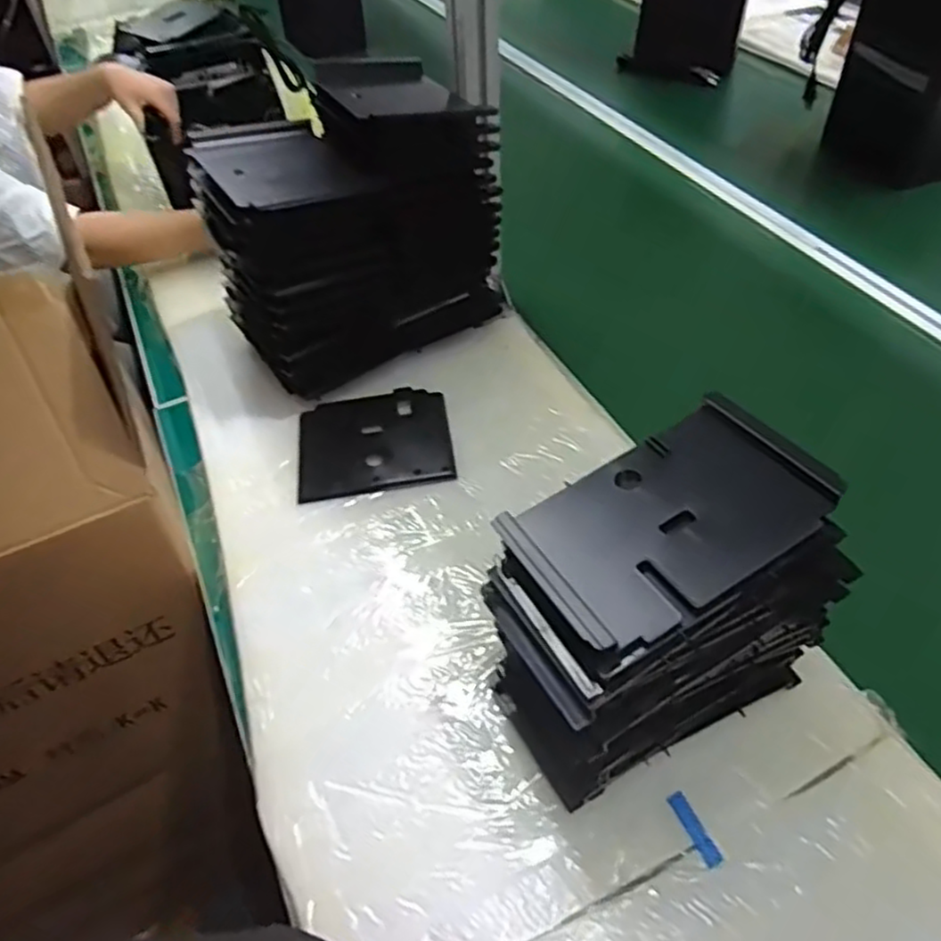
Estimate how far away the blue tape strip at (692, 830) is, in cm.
48.4
